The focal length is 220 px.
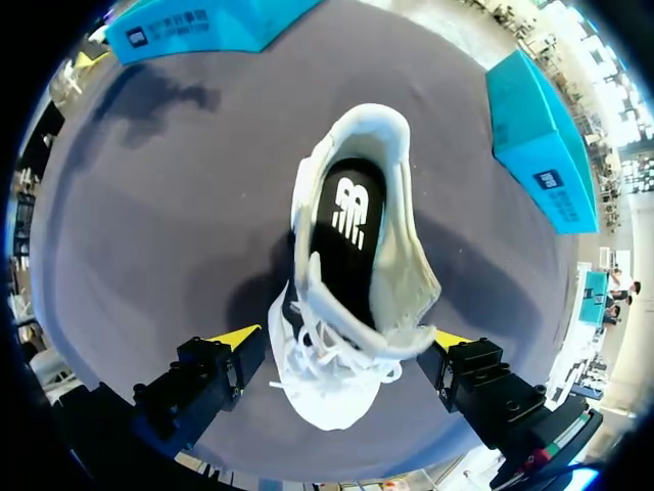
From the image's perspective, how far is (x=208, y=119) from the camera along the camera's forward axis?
0.596 ft

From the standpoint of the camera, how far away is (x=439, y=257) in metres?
0.248

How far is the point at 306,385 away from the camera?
0.529ft

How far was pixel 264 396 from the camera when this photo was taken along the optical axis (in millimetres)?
198

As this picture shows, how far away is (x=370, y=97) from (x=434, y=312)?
29.0 centimetres

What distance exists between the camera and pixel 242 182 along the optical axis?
19.5cm

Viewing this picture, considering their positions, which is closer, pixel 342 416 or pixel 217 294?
pixel 342 416

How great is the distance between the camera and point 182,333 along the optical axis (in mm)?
178

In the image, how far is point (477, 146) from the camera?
270mm

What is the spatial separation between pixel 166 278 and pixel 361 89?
329 mm

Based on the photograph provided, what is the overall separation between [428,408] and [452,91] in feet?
1.746

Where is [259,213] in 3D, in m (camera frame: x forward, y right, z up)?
(0.200, -0.082, 0.038)

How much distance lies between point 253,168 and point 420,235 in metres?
0.200

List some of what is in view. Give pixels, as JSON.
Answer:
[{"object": "shoe", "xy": [409, 277]}]

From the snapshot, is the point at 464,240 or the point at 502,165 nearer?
the point at 464,240

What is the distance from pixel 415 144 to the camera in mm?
241

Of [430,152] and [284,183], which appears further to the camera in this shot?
[430,152]

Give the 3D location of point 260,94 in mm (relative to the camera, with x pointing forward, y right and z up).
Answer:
(195, -98, 189)
